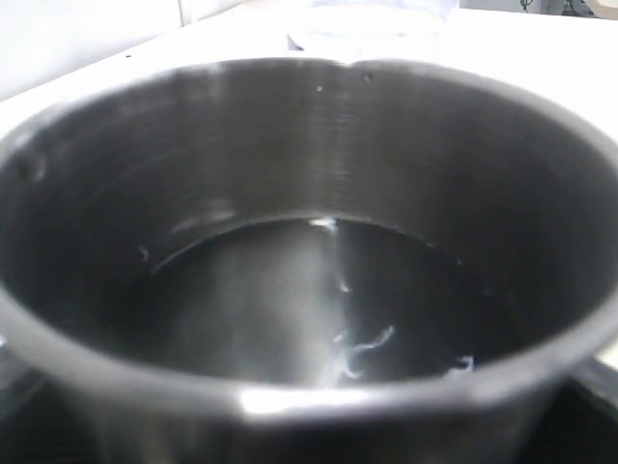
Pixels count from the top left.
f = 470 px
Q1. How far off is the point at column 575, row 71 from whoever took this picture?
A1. It's 52 cm away.

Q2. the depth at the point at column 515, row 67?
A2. Around 53 cm.

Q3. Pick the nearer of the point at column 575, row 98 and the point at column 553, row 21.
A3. The point at column 575, row 98 is closest.

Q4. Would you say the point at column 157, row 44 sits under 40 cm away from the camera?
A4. no

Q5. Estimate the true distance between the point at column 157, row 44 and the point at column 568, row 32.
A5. About 55 cm, straight-line.

